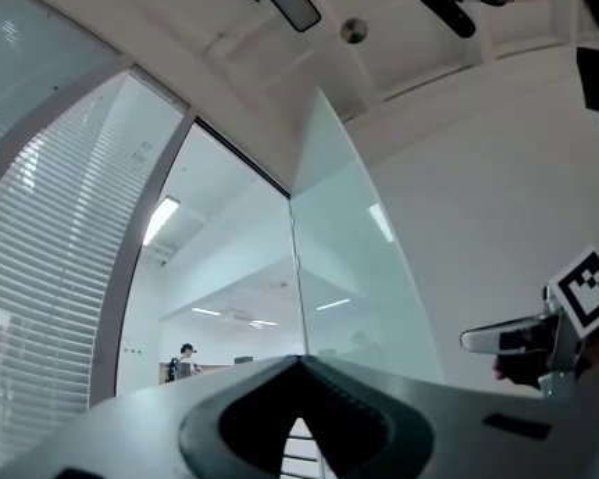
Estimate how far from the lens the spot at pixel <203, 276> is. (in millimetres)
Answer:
2613 millimetres
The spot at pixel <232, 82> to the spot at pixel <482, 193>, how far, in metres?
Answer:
2.062 metres
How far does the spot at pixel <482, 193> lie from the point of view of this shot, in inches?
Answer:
40.8 inches
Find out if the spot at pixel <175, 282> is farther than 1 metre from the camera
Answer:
yes
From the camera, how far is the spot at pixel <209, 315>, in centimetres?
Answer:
283.6 centimetres
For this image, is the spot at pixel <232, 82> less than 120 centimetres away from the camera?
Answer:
no
